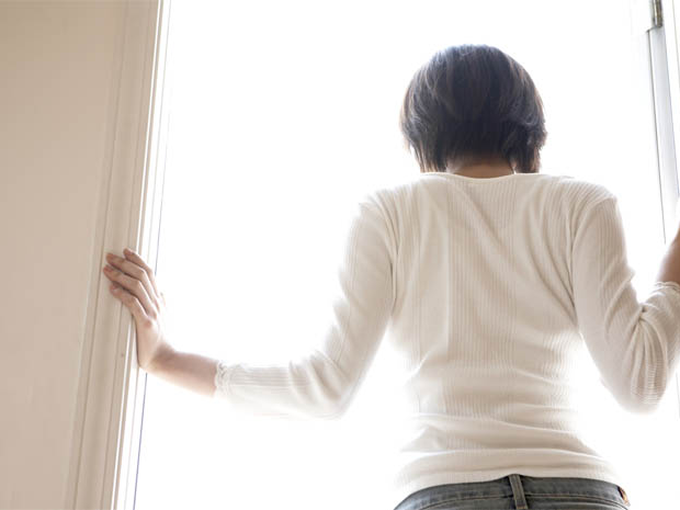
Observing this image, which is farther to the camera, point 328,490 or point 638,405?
point 328,490

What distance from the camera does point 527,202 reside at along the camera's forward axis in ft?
3.78

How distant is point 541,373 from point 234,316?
1.99ft

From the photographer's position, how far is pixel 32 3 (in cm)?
146

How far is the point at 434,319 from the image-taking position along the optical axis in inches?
44.1

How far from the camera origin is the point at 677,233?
4.05 feet

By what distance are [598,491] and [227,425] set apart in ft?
2.21

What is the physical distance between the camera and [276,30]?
5.18 feet

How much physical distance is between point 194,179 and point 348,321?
505 millimetres

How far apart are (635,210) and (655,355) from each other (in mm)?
456

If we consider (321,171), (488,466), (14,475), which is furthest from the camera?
(321,171)

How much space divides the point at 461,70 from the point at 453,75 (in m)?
0.02

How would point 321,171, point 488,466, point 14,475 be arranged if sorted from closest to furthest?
point 488,466 < point 14,475 < point 321,171

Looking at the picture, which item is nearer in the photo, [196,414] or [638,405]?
[638,405]

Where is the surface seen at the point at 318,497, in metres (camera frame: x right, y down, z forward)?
(-0.04, 0.43, 1.37)

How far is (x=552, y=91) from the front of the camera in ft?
5.01

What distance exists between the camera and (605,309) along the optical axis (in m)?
1.07

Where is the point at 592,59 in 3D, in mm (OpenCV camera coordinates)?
(505, -390, 1523)

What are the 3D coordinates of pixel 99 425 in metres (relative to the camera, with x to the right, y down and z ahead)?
(-0.38, 0.27, 1.23)

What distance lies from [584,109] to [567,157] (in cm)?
10

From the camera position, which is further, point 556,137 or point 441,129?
point 556,137

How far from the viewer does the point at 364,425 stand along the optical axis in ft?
4.57

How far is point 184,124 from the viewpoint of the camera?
150cm
